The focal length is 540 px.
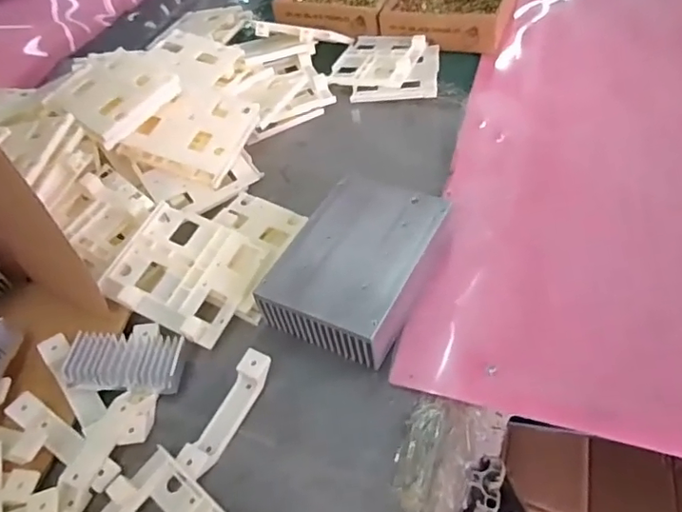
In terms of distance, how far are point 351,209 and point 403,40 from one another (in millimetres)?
386

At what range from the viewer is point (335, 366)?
47.0 centimetres

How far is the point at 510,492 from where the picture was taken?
551mm

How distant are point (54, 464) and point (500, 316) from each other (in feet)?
1.288

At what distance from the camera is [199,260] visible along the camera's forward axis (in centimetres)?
52.1

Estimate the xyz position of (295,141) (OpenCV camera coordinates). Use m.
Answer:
(-0.058, -0.145, 0.686)

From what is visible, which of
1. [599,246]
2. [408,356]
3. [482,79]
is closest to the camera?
[408,356]

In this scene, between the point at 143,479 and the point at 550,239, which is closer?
the point at 143,479

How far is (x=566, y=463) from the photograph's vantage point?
0.657 meters

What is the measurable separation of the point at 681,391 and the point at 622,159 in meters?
0.285

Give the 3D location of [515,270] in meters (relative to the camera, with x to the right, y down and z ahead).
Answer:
(0.163, 0.014, 0.508)

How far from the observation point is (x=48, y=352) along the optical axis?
46.2 cm

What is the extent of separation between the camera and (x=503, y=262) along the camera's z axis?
51.5 centimetres

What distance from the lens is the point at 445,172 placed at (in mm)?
609

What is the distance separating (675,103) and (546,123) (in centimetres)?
17.2

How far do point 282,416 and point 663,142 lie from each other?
0.530 m

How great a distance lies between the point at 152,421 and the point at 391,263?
242mm

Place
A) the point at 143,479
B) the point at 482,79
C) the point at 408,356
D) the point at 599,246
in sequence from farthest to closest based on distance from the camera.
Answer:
the point at 482,79
the point at 599,246
the point at 408,356
the point at 143,479

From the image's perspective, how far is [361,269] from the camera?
1.550 feet

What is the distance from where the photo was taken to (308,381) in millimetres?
464

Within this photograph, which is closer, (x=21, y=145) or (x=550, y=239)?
(x=550, y=239)

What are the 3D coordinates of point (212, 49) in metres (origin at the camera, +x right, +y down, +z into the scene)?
(-0.175, -0.282, 0.737)
